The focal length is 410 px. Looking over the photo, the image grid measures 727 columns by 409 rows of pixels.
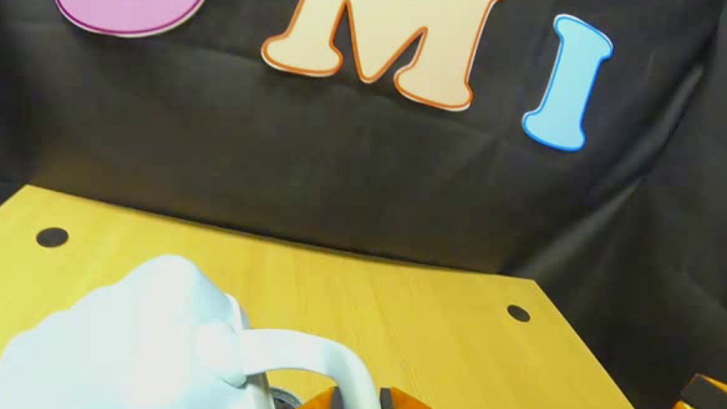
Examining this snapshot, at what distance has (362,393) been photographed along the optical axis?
12.0 centimetres

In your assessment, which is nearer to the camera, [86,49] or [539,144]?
[86,49]

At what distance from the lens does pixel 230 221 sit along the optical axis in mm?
659

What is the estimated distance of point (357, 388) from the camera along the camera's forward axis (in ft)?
0.400

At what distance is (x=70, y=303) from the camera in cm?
39.2

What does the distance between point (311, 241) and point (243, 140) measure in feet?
0.798

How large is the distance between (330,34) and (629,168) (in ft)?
2.259

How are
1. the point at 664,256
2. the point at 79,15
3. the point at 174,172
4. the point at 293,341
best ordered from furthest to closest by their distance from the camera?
the point at 664,256 → the point at 174,172 → the point at 79,15 → the point at 293,341

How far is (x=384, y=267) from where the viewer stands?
0.717m

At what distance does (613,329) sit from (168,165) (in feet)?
3.548

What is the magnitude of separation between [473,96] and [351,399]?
0.600 metres

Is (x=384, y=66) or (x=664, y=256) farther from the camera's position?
(x=664, y=256)

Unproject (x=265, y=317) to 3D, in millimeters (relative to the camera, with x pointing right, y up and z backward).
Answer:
(-133, -172, -507)

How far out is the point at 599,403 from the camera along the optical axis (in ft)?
1.651

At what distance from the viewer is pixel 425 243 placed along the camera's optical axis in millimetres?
754

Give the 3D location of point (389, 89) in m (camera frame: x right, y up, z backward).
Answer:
(0.038, 0.198, -0.579)

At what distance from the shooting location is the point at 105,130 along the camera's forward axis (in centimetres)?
52.8
